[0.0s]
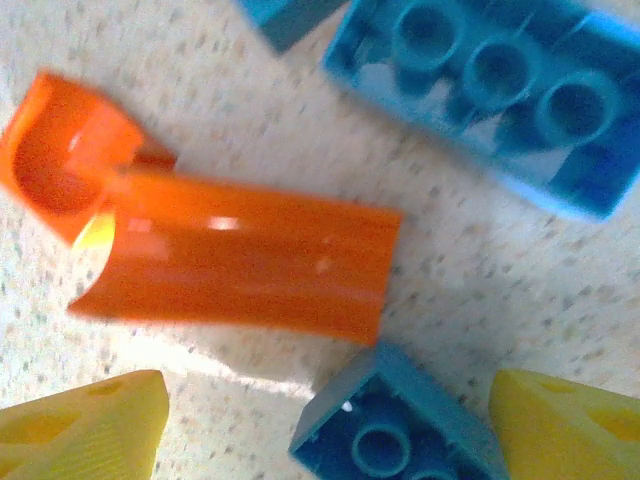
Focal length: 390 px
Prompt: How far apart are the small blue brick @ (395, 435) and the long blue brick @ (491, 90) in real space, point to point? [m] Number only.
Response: 0.078

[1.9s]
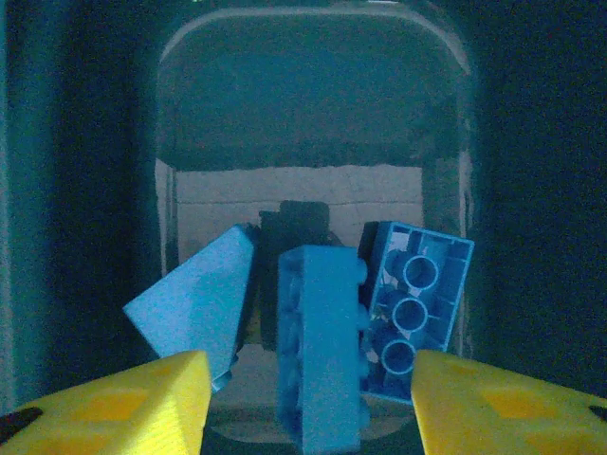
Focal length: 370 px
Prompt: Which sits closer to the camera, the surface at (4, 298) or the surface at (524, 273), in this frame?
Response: surface at (4, 298)

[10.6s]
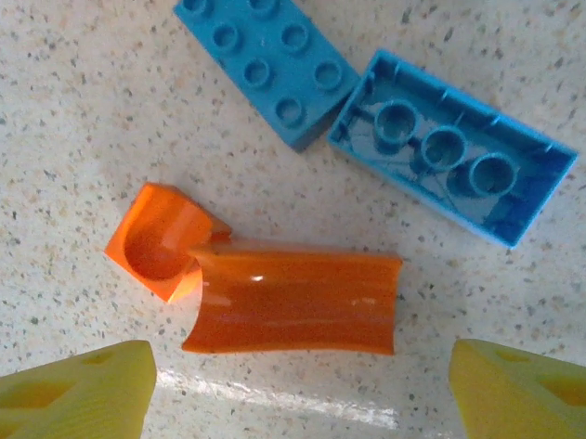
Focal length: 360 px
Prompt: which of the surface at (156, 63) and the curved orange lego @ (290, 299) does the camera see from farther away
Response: surface at (156, 63)

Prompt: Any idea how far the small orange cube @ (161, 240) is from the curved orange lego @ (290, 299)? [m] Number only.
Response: 0.054

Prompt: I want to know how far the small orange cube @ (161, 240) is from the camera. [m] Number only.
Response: 0.134

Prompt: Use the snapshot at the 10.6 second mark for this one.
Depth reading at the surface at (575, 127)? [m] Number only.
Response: 0.119

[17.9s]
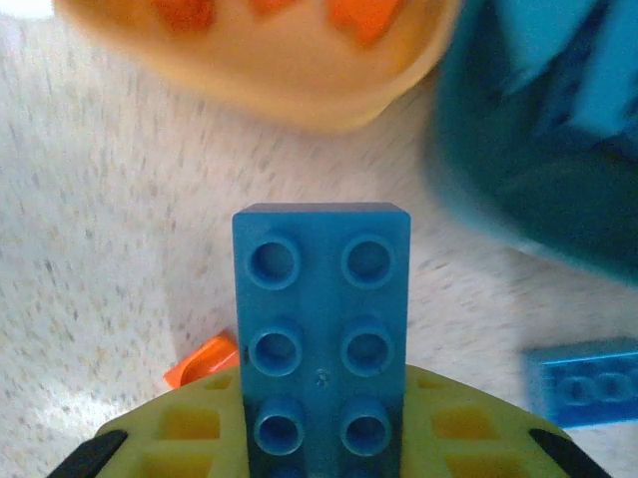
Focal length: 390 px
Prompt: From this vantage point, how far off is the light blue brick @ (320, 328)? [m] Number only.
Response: 0.069

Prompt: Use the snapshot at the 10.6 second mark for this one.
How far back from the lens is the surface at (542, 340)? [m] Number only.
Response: 0.123

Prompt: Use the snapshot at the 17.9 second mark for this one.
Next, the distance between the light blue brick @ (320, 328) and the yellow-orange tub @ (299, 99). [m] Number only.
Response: 0.096

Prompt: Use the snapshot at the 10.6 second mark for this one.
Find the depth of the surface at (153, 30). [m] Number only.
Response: 0.146

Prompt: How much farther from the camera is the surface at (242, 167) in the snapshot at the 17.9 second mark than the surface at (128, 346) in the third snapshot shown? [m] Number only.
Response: 0.120

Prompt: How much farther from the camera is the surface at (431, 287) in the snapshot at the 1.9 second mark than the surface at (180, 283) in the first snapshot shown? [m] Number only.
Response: 0.050

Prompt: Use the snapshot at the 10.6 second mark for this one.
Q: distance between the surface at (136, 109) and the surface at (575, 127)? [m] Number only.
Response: 0.161

